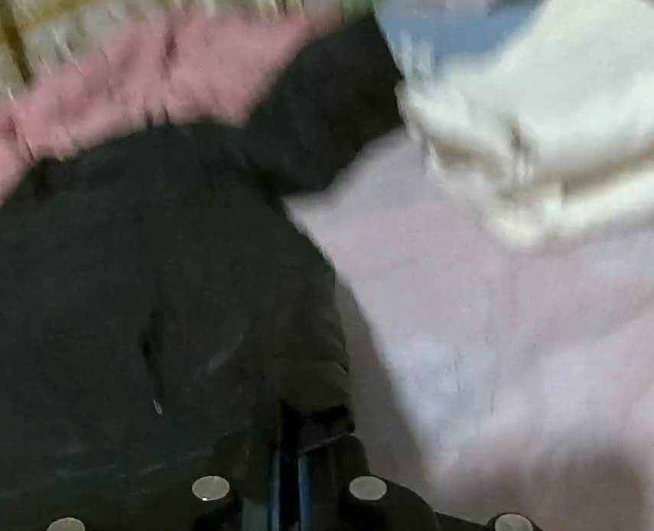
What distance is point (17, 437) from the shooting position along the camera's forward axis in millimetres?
205

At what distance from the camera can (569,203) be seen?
9.94 inches

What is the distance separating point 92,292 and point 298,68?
0.324m

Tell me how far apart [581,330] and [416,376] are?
0.080m

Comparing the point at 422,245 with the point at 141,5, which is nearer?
the point at 422,245

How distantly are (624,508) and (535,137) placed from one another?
0.188 meters

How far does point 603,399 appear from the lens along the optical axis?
15.8 cm

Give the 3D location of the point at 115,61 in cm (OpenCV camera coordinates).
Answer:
(-39.8, -39.5, 77.6)

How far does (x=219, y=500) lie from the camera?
74 mm

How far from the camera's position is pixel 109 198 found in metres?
0.470

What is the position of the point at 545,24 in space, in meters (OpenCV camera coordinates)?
(0.197, -0.211, 0.345)

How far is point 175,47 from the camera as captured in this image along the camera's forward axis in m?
0.815

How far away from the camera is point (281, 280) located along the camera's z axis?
27.3 cm

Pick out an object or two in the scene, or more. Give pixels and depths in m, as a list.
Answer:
- sheet (632,369): 0.164 m

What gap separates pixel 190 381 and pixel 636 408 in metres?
0.200

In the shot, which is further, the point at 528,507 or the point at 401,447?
the point at 401,447

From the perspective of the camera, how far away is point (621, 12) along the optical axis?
0.969 feet

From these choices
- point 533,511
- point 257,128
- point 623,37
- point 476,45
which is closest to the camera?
point 533,511
